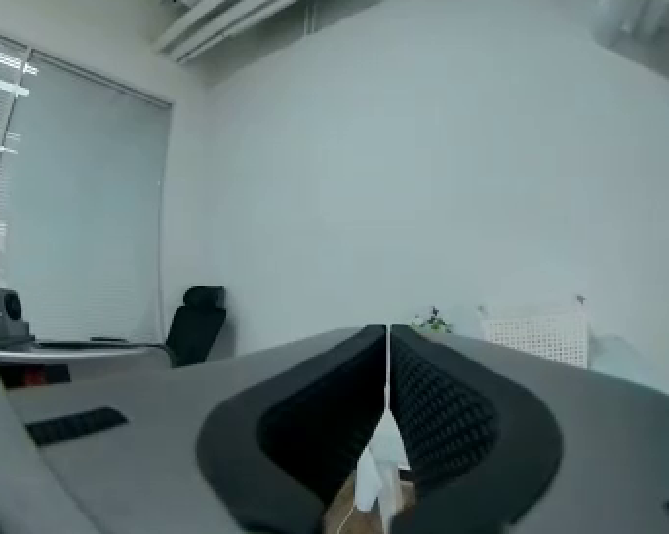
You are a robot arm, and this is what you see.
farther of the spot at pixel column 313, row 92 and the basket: the spot at pixel column 313, row 92
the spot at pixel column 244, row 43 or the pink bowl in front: can't see any pink bowl
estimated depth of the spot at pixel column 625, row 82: 0.69 metres
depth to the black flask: black flask not visible
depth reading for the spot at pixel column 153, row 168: 1.94 metres
